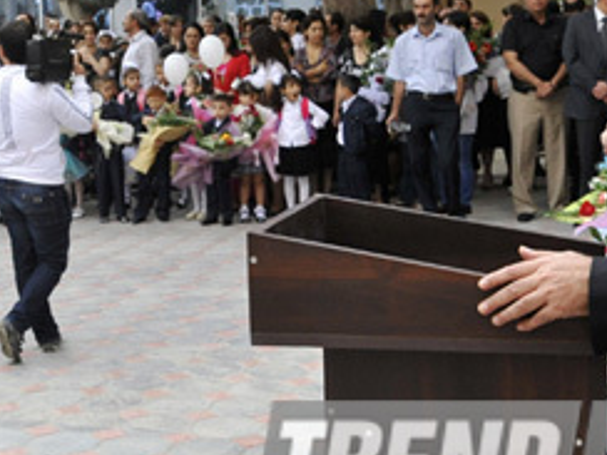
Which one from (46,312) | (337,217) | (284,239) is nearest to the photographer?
(284,239)

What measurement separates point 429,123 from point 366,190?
92cm

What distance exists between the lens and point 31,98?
22.9 feet

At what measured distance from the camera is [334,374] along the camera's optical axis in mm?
2383

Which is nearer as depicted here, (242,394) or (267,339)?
(267,339)

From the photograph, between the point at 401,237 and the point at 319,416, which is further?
the point at 319,416

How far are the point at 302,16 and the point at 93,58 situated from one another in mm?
2665

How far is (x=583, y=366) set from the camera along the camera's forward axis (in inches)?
89.0

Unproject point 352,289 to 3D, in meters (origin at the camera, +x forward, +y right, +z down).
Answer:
(2.23, 0.08, 0.11)

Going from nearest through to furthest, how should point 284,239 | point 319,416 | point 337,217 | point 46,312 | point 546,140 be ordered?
point 284,239, point 337,217, point 319,416, point 46,312, point 546,140

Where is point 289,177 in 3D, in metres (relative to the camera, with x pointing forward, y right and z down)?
(12.12, -0.14, -0.47)

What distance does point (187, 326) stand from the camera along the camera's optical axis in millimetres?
7967

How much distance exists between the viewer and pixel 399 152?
12.4 meters

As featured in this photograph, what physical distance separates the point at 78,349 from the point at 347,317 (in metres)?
5.38

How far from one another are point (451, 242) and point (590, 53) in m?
8.28

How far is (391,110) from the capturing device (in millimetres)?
11719

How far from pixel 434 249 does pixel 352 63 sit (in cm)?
981

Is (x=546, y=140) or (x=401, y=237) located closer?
(x=401, y=237)

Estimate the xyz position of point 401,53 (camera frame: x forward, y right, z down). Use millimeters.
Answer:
(11470, 865, -1558)

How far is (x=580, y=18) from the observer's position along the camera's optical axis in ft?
35.1

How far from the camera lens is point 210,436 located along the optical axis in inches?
229

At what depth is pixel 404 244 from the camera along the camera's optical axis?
2.77 metres

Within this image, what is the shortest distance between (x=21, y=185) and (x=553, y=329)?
17.1ft
